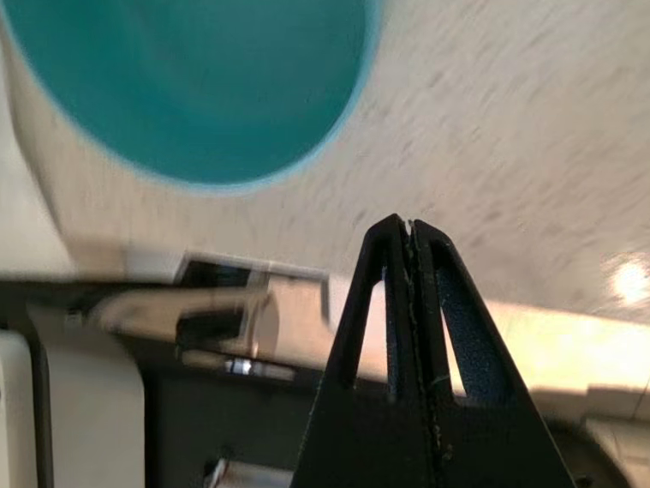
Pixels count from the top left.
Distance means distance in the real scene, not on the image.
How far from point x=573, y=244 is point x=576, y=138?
1.8 inches
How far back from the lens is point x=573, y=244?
8.9 inches
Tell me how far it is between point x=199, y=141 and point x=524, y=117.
5.0 inches
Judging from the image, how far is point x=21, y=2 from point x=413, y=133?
5.8 inches
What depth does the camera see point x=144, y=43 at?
8.8 inches
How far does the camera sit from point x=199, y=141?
8.6 inches
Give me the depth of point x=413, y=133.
8.7 inches
